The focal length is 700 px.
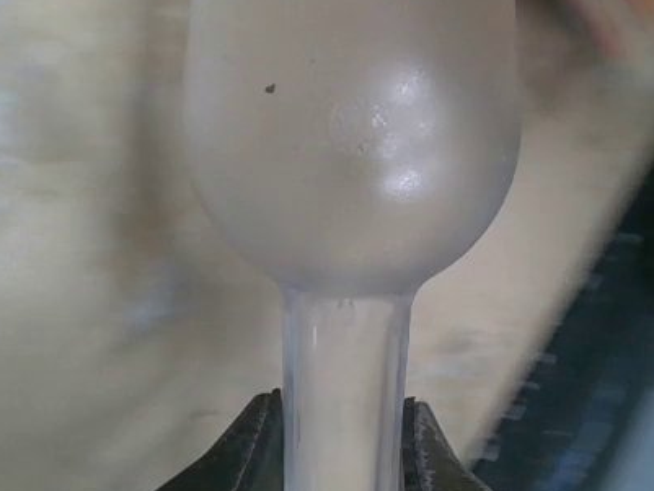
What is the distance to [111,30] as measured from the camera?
0.149m

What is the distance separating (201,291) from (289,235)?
0.047 meters

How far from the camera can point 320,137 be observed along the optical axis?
0.129m

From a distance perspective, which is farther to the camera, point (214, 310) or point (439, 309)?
point (439, 309)

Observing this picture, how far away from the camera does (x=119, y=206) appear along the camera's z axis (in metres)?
0.153

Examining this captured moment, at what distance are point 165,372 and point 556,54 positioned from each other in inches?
8.18

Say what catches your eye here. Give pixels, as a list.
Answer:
- clear plastic spoon (351, 97)

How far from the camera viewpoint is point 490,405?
0.275 meters

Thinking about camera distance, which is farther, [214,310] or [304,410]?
[214,310]

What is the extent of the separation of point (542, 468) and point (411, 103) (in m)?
0.238

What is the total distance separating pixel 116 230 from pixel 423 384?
0.423 feet

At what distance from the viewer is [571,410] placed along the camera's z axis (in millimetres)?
329

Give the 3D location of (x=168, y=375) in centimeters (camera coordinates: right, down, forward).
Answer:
(-3.7, 3.1, 16.6)

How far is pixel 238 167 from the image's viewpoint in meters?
0.132

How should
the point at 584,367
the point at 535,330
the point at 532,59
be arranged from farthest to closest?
1. the point at 584,367
2. the point at 535,330
3. the point at 532,59

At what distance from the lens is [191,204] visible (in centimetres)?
16.7

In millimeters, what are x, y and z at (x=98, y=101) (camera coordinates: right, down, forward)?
(-46, -29, 148)

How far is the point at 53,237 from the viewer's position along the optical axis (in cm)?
14.4
